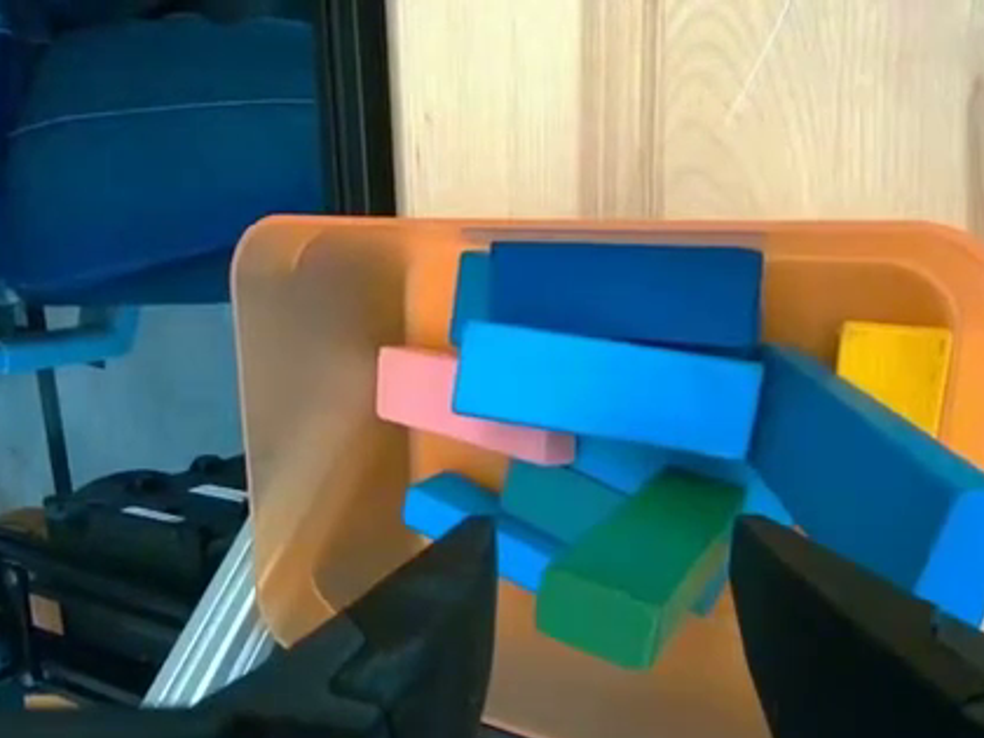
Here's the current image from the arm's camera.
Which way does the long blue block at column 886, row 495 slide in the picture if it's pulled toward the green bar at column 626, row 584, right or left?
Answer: left
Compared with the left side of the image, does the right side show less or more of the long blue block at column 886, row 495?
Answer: more
